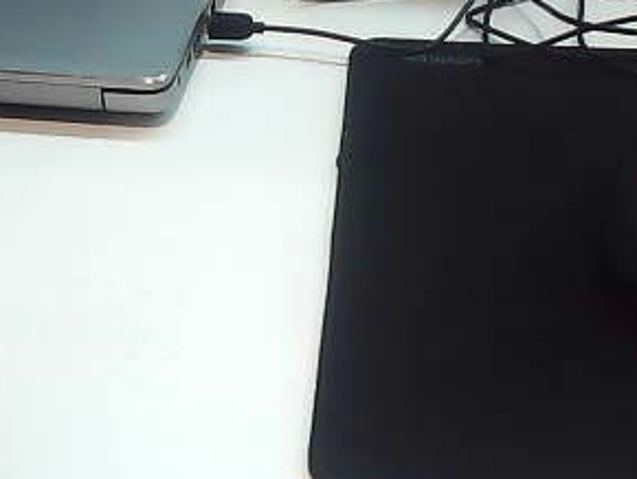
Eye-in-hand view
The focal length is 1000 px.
- What is the Euclidean distance between point (187, 403) and point (523, 192) in cm?
= 15.9
- Taking depth into account, what's the distance between point (244, 201) and point (372, 56) in cm?
= 12.9
- Identify whichever of point (16, 416) and point (29, 67) lies farther from the camera.
= point (29, 67)
- What depth would a depth sensor at the camera report for point (523, 192) in cm?
= 37.5
